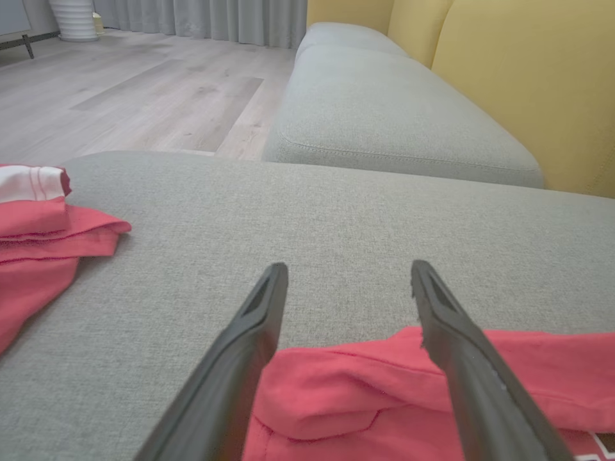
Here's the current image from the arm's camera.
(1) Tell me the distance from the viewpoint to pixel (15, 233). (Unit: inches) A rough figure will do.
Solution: 8 in
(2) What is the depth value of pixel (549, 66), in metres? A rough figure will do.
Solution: 0.64 m
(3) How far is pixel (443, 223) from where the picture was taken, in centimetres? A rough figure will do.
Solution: 30 cm
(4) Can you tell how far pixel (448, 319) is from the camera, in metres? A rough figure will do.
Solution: 0.07 m
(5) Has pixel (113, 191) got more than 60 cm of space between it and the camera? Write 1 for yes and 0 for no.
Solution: 0
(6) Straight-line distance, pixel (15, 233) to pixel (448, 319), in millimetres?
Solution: 257 mm
